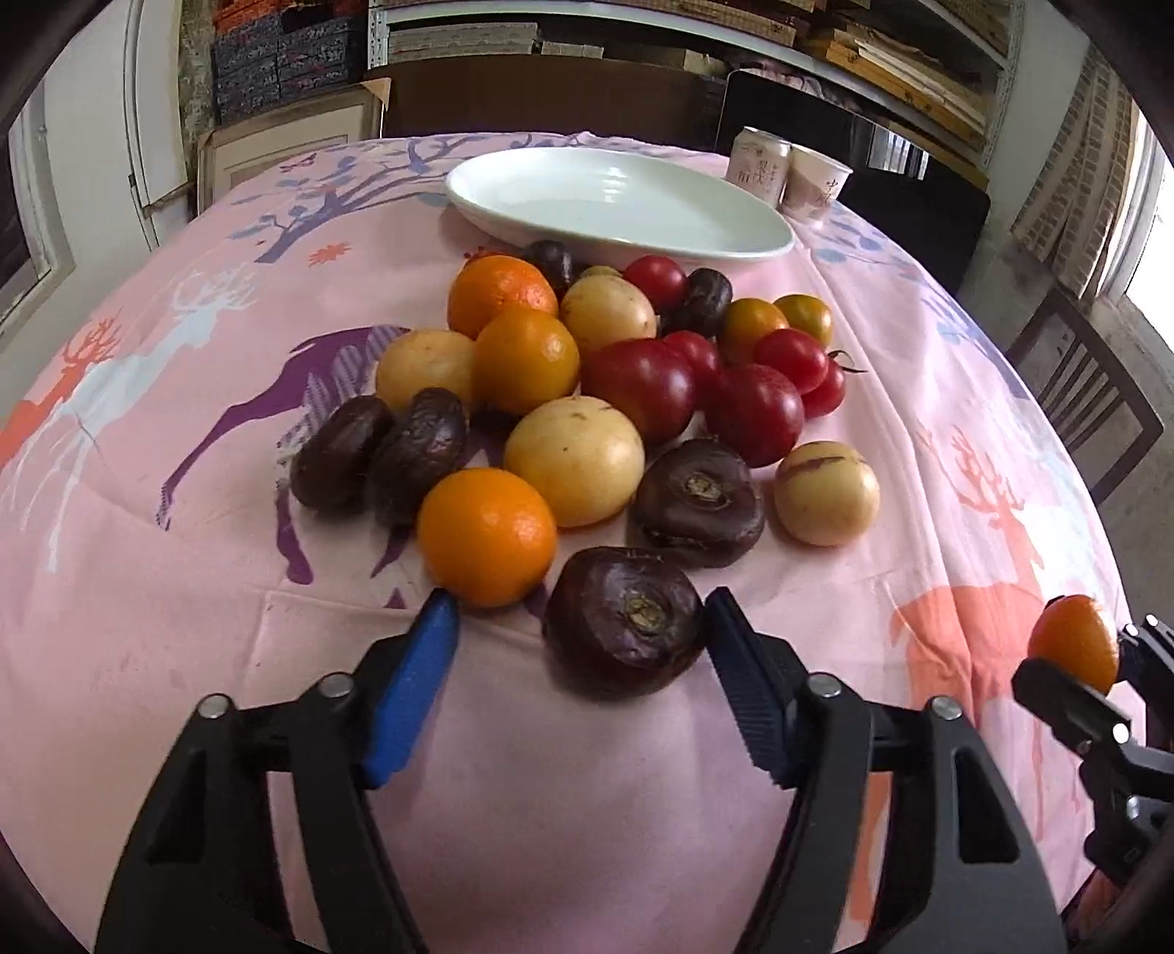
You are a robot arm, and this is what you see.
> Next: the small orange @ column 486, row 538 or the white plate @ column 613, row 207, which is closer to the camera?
the small orange
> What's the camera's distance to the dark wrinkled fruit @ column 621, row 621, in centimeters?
roughly 10.6 centimeters
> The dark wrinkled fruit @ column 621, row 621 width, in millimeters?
roughly 41 millimeters
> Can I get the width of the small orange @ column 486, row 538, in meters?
roughly 0.035 meters
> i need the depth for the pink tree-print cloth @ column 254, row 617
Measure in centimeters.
roughly 11.1 centimeters
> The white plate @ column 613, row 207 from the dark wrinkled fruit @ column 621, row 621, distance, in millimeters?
roughly 332 millimeters
